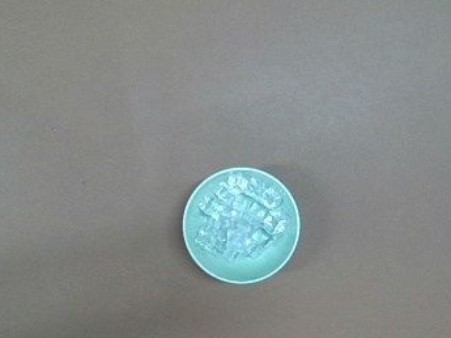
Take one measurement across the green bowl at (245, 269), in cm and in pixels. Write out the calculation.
Actual size ≈ 13.5 cm
Opposite edges: (183, 225), (300, 225)
Apparent size = 300 - 183 = 117 px
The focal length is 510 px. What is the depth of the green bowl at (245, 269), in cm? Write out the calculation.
Depth = focal length · actual size / apparent size = 510 · 13.5 / 117 = 58.8 cm
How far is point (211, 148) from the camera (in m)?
0.619
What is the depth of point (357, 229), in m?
0.636
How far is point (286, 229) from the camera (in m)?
0.600
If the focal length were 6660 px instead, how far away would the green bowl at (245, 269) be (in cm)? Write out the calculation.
Depth = focal length · actual size / apparent size = 6660 · 13.5 / 117 = 768.5 cm
